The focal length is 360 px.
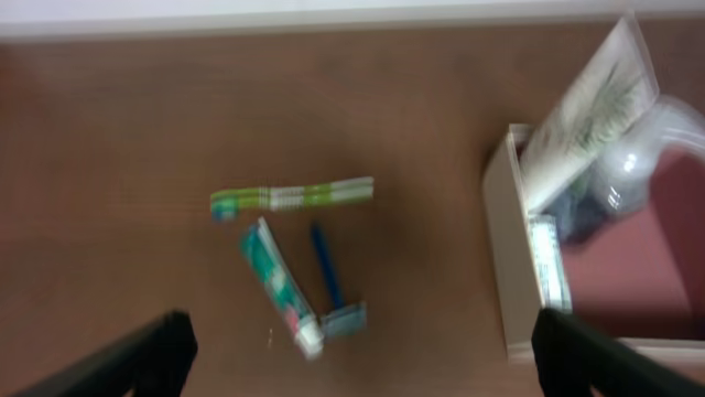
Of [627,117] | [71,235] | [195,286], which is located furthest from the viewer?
[71,235]

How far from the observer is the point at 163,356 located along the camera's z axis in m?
0.080

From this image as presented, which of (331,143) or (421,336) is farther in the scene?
(331,143)

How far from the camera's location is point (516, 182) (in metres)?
0.317

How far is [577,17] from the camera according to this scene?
1.801 ft

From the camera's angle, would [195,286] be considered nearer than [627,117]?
No

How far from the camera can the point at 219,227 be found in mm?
399

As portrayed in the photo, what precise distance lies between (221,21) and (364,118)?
0.295 meters

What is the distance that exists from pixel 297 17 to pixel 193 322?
0.459 m

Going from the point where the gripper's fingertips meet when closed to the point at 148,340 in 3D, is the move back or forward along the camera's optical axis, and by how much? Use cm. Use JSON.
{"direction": "back", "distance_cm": 1.8}

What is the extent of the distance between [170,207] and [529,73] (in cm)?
50.1

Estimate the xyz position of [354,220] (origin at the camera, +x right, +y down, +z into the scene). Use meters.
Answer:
(-0.002, 0.023, 0.400)

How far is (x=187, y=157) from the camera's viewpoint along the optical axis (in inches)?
17.50

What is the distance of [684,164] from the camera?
352mm

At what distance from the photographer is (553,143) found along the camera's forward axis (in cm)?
28.3

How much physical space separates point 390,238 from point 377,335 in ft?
0.331

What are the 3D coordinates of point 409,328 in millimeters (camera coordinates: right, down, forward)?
(52, 124, 346)

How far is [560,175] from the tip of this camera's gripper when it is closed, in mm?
266

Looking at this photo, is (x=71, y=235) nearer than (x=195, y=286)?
No

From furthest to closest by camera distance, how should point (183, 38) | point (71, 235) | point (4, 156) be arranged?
point (183, 38), point (4, 156), point (71, 235)

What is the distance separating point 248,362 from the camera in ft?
1.097

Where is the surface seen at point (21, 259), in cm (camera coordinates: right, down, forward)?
(-36.5, 6.6, 38.7)

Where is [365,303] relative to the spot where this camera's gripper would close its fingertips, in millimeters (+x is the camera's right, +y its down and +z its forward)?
(10, 70, 262)

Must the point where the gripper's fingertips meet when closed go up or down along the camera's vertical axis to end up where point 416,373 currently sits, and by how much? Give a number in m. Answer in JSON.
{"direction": "down", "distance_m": 0.126}

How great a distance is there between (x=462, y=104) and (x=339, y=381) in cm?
36.2

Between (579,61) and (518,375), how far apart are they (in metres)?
0.436

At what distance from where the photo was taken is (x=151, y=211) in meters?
0.410
